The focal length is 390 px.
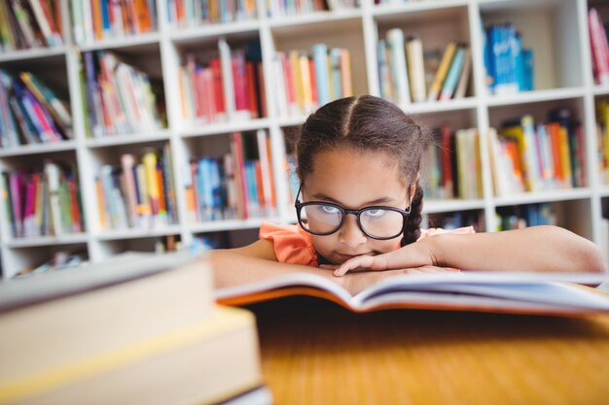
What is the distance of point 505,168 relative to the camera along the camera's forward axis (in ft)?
5.89

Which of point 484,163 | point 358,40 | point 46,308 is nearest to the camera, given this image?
point 46,308

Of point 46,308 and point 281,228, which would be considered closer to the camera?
point 46,308

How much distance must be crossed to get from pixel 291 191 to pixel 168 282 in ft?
5.27

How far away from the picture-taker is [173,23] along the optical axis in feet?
6.14

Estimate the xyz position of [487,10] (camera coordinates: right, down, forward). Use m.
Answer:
(0.87, -0.91, 1.86)

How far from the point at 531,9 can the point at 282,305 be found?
209 cm

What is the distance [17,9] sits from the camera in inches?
73.9

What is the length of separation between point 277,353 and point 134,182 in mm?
1705

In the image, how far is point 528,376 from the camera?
13.2 inches

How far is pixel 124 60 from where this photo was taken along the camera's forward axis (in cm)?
205

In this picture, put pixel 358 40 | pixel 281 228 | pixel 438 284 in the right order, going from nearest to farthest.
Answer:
pixel 438 284, pixel 281 228, pixel 358 40

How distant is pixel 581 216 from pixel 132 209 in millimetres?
2128

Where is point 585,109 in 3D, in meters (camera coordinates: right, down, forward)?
(1.22, -0.40, 1.70)

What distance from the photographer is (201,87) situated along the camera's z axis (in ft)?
6.24

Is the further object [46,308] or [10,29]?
[10,29]

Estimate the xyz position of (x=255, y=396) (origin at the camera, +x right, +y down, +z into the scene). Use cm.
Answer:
(-3, 12, 24)

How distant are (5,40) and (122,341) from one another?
236cm

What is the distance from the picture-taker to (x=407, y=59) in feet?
5.89

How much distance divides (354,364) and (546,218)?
185 cm

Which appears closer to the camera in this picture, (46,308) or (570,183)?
(46,308)

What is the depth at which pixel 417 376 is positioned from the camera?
0.35 meters

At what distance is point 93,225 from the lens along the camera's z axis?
6.44ft
